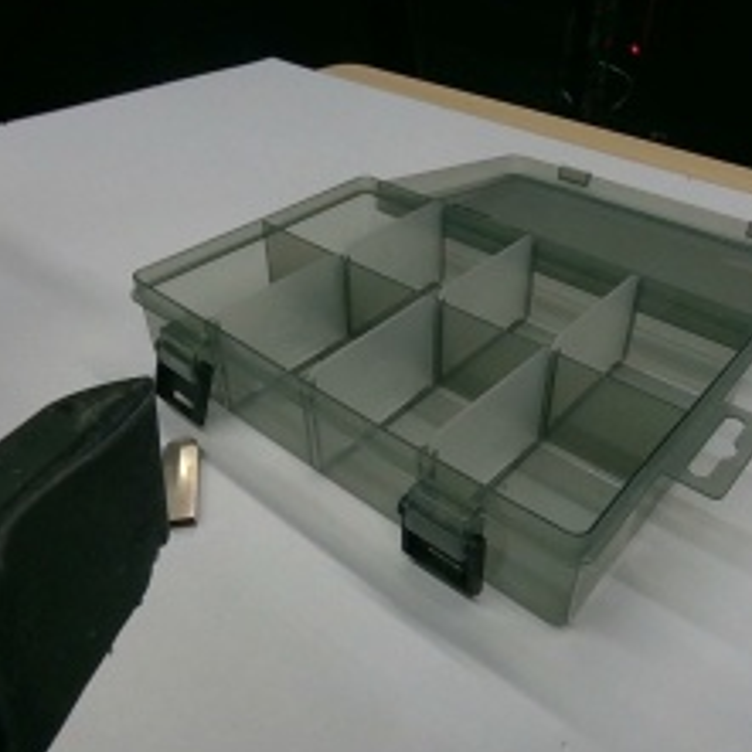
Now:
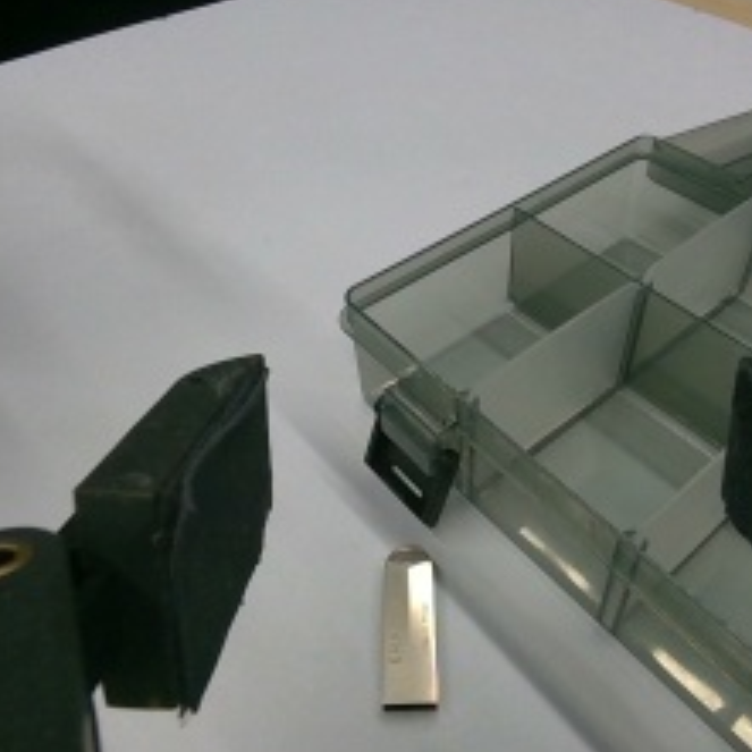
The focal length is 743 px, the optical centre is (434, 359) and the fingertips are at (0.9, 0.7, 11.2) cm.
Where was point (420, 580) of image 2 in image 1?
[188, 454]
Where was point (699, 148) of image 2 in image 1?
[420, 188]
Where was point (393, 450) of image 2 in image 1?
[171, 377]
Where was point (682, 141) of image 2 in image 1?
[403, 183]
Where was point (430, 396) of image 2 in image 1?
[189, 327]
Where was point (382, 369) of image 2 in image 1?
[162, 320]
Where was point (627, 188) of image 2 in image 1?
[358, 213]
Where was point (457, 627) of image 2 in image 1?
[216, 482]
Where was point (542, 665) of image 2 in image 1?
[272, 495]
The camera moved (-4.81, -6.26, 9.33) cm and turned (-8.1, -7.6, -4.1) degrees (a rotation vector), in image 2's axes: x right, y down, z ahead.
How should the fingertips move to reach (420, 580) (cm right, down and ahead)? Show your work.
Same point in image 1: (188, 454)
Lens distortion: small
Without the rotation = (188, 454) rotated by (8.1, 7.6, 4.1) degrees = (292, 333)
Disparity in y = 333 - 580 = -247 px
Pixels from centre = 333 - 359 = -26 px
Depth = (focal length × move down - pixels from centre × move ahead) / disparity = (743 × (-6.26) - (-26) × 9.33) / (-247) = (-4651.18 - (-242.58)) / (-247) = -4408.6 / (-247) = 17.8 cm
Right of the camera = (x - centre x) × depth / focal length = (420 - 434) × 17.8 / 743 = -0.3 cm
Down from the camera = (y - centre y) × depth / focal length = (580 - 359) × 17.8 / 743 = 5.3 cm
From the fingertips = (right, down, depth) - fingertips = (-0.3, 5.3, 17.8) - (0.9, 0.7, 11.2) = (-1.2, 4.6, 6.6) cm
Between the fingers? no
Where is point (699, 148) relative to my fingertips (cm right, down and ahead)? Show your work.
Same point in image 1: (420, 188)
Lens distortion: small
Without the rotation = (420, 188) rotated by (8.1, 7.6, 4.1) degrees = (537, 74)
Disparity in x = 537 - 699 = -162 px
Pixels from centre = 537 - 434 = 103 px
Depth = (focal length × move right - pixels from centre × move ahead) / disparity = (743 × (-4.81) - 103 × 9.33) / (-162) = (-3573.83 - 960.99) / (-162) = -4534.82 / (-162) = 28.0 cm
Right of the camera = (x - centre x) × depth / focal length = (699 - 434) × 28.0 / 743 = 10.0 cm
Down from the camera = (y - centre y) × depth / focal length = (148 - 359) × 28.0 / 743 = -8.0 cm
From the fingertips = (right, down, depth) - fingertips = (10.0, -8.0, 28.0) - (0.9, 0.7, 11.2) = (9.1, -8.7, 16.8) cm
Between the fingers? no
